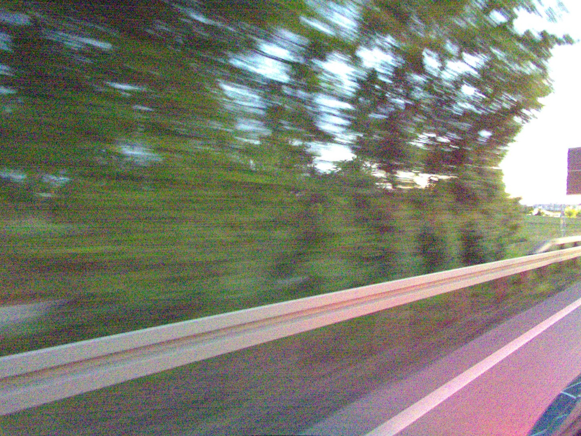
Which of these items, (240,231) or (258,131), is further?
(240,231)

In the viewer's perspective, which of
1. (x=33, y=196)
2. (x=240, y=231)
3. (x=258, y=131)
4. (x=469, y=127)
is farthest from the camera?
(x=469, y=127)

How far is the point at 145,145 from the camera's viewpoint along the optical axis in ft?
14.5

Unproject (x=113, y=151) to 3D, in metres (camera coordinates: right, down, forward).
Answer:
(-2.20, -0.80, 4.43)

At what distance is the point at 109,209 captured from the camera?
4157mm

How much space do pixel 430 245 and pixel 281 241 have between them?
5.36 meters

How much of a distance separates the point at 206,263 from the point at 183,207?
90cm

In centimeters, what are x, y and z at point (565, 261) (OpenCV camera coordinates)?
(860, 132, 1149)

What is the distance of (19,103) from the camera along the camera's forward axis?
3593mm

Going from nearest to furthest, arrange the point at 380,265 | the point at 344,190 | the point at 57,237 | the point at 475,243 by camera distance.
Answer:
the point at 57,237 < the point at 344,190 < the point at 380,265 < the point at 475,243

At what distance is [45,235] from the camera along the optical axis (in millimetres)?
3666

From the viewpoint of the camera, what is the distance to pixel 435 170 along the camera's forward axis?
1081cm

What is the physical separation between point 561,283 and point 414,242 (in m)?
3.63

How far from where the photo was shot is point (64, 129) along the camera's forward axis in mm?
4003

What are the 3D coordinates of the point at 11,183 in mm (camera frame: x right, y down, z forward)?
(-3242, -386, 4111)

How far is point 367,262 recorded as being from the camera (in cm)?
802

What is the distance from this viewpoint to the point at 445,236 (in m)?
9.59

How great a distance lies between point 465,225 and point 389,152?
4235mm

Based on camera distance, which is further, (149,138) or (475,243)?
(475,243)

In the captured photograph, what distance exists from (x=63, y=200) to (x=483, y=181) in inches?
472

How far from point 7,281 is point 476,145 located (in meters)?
12.4

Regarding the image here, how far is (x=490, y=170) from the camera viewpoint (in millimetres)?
12248

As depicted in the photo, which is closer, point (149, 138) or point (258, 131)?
point (149, 138)
